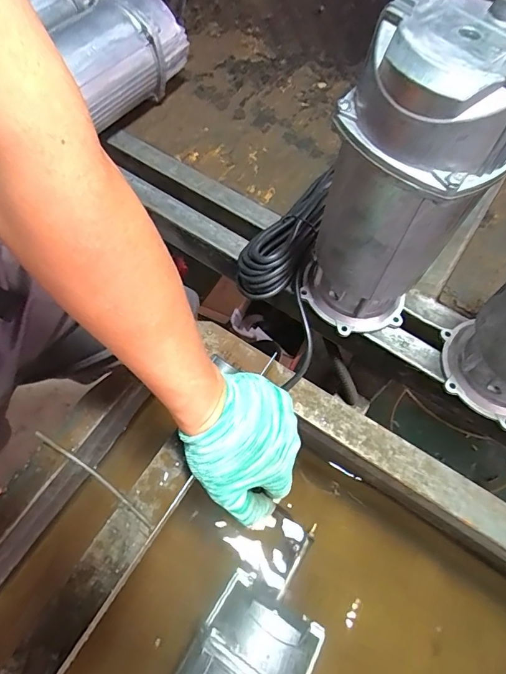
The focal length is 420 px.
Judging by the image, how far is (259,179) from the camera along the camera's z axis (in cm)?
62.0

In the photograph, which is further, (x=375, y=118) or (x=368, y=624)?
(x=368, y=624)

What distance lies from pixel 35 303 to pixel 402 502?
483 mm

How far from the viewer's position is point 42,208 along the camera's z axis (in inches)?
7.62

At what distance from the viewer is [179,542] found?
557 mm

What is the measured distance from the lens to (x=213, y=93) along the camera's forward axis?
2.352ft

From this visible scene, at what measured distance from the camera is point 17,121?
0.172m

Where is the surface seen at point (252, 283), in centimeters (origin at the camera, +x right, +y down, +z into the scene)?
(-0.1, -6.4, 49.2)

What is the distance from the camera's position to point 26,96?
170 millimetres

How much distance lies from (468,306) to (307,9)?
70.5cm

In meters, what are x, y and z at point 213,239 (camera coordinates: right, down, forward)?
(-0.053, -0.130, 0.549)

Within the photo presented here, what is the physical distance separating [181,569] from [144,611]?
0.064 metres

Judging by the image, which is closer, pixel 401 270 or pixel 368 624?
pixel 401 270

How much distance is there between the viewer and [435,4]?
27.7 centimetres

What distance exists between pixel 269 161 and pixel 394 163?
372 millimetres

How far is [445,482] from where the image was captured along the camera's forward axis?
428mm

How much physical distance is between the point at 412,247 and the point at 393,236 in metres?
0.027

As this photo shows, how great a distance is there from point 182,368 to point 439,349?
0.330m

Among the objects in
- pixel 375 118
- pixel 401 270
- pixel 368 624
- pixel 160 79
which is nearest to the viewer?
pixel 375 118

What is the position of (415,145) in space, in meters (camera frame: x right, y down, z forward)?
(0.110, -0.130, 0.278)

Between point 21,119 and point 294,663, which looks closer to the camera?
point 21,119

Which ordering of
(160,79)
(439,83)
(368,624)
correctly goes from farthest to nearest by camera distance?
(160,79)
(368,624)
(439,83)

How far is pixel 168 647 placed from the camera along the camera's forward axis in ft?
1.688
